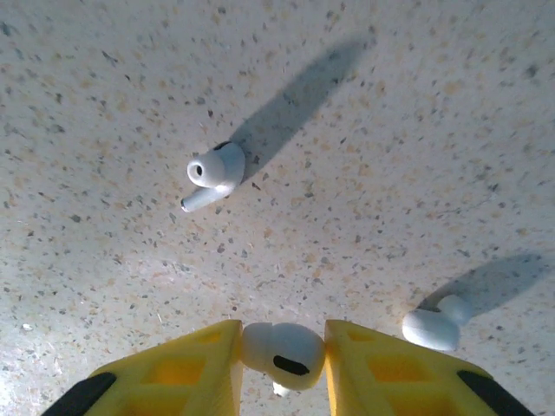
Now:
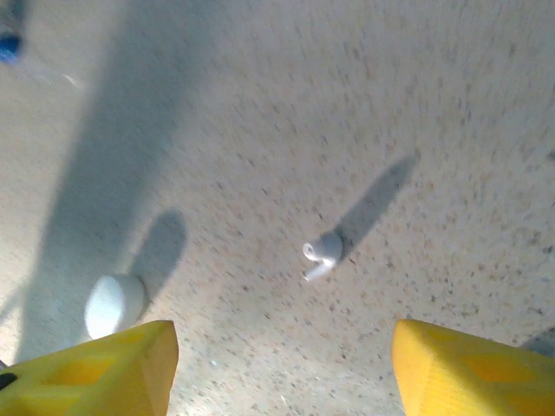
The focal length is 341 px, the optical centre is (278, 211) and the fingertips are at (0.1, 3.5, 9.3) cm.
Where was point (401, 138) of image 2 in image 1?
[352, 4]
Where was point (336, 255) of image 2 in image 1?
[238, 179]
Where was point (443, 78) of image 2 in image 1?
out of view
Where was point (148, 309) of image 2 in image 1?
out of view
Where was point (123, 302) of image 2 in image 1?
out of view
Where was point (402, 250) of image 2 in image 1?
[329, 177]
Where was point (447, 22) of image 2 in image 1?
out of view
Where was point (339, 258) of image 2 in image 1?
[239, 182]
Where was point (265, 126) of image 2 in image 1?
out of view
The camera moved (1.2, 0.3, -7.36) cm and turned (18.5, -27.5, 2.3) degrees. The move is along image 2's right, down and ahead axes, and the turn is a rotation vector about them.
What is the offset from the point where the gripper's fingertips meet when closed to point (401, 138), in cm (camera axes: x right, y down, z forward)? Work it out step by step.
Same point in image 1: (352, 4)
Lens distortion: small
Without the rotation = (352, 4) rotated by (-18.5, 27.5, -2.3) degrees = (525, 99)
Parallax in x = 525 - 401 = 124 px
Pixels from centre = 525 - 278 = 247 px
Depth = (focal length * move right - pixels from centre * move ahead) / parallax = (341 * 1.2 - 247 * (-7.36)) / 124 = (409.2 - (-1817.92)) / 124 = 2227.12 / 124 = 18.0 cm
Right of the camera = (x - centre x) * depth / focal length = (401 - 278) * 18.0 / 341 = 6.5 cm
Down from the camera = (y - centre y) * depth / focal length = (138 - 211) * 18.0 / 341 = -3.9 cm
From the fingertips = (right, down, depth) - fingertips = (6.5, -3.9, 18.0) - (0.1, 3.5, 9.3) = (6.4, -7.4, 8.7) cm
Would the fingertips close on that exact spot? no
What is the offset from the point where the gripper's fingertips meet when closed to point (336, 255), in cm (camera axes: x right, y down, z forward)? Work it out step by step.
Same point in image 1: (238, 179)
Lens distortion: small
Without the rotation = (238, 179) rotated by (-18.5, 27.5, -2.3) degrees = (411, 293)
Parallax in x = 411 - 336 = 75 px
Pixels from centre = 411 - 278 = 133 px
Depth = (focal length * move right - pixels from centre * move ahead) / parallax = (341 * 1.2 - 133 * (-7.36)) / 75 = (409.2 - (-978.88)) / 75 = 1388.08 / 75 = 18.5 cm
Right of the camera = (x - centre x) * depth / focal length = (336 - 278) * 18.5 / 341 = 3.1 cm
Down from the camera = (y - centre y) * depth / focal length = (255 - 211) * 18.5 / 341 = 2.4 cm
From the fingertips = (right, down, depth) - fingertips = (3.1, 2.4, 18.5) - (0.1, 3.5, 9.3) = (3.0, -1.1, 9.2) cm
Would the fingertips close on that exact spot? no
